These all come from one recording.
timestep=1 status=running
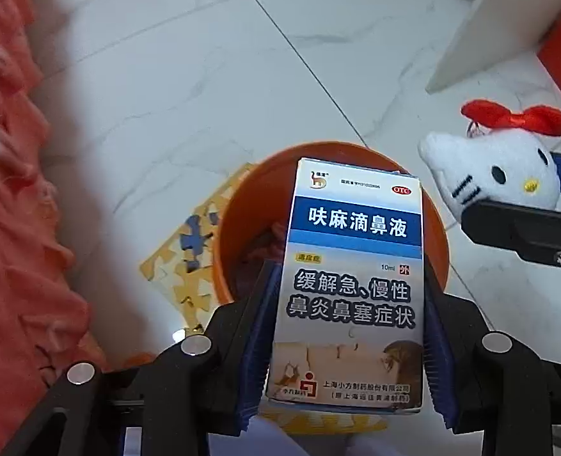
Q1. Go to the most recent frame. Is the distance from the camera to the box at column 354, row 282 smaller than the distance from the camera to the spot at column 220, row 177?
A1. Yes.

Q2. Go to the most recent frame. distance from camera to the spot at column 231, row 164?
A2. 0.761 m.

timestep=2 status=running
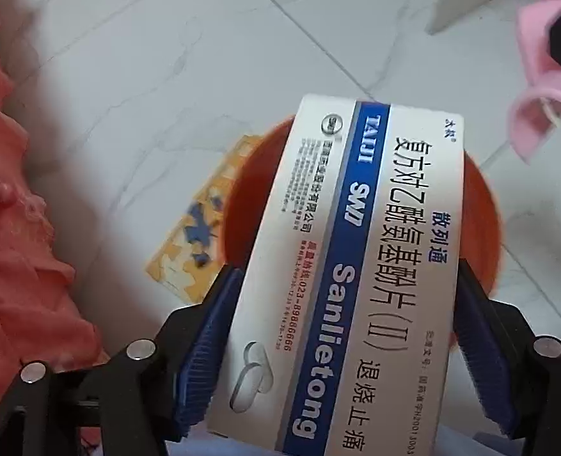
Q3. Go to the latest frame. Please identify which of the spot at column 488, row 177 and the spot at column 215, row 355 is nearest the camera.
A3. The spot at column 215, row 355.

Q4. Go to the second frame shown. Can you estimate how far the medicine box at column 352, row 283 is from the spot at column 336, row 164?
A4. 0.036 m.

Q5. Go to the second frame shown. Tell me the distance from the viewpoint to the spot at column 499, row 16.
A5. 0.737 m.

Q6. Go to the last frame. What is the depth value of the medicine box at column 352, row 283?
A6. 0.100 m.

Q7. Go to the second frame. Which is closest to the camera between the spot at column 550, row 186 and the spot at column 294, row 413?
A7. The spot at column 294, row 413.

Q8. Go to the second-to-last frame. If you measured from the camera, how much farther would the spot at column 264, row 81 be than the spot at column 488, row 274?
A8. 0.130 m.

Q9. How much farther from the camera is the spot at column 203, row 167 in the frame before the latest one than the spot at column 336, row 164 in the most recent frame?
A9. 0.643 m.

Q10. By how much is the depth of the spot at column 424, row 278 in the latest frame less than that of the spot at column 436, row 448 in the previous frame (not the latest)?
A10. 0.471 m.

